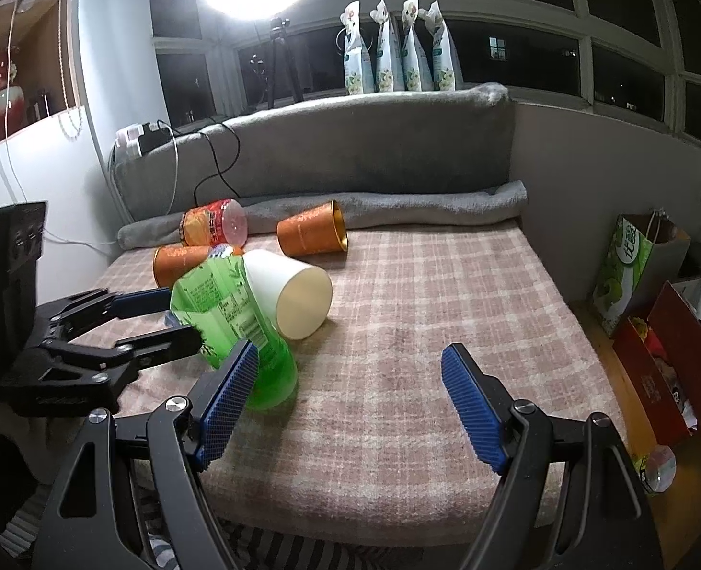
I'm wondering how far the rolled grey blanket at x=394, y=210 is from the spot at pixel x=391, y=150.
~10cm
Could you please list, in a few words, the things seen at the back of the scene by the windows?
Four upright pouches, a bright lamp, a tripod stand
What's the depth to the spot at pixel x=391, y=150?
~41cm
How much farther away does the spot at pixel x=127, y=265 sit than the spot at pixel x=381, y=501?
~32cm
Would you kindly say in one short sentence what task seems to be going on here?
A gripper seems to be about to pick up or tidy the items on the checked cloth.
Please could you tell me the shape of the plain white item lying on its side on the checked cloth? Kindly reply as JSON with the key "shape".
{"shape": "tapered cylinder"}
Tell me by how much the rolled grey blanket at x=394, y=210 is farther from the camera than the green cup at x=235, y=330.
~24cm
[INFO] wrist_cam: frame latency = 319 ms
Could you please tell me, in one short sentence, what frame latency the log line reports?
The log line reports a frame latency of 319 ms.
